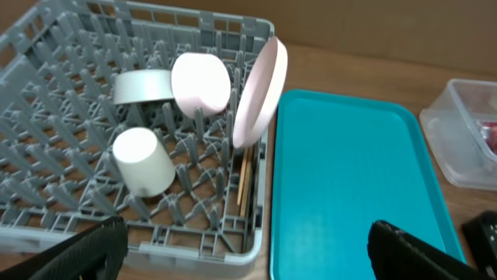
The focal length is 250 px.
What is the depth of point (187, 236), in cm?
37.4
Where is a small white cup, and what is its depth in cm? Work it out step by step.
Location: (145, 166)
Opposite edges: (127, 130), (159, 193)
Size in pixels = √((159 − 127)² + (193 − 130)²) = 71 px
Real size ≈ 10.2 cm
Depth = focal length × real size ÷ size in pixels = 250 × 10.2 ÷ 71 = 35.9 cm
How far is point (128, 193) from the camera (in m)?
0.40
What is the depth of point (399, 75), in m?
0.65
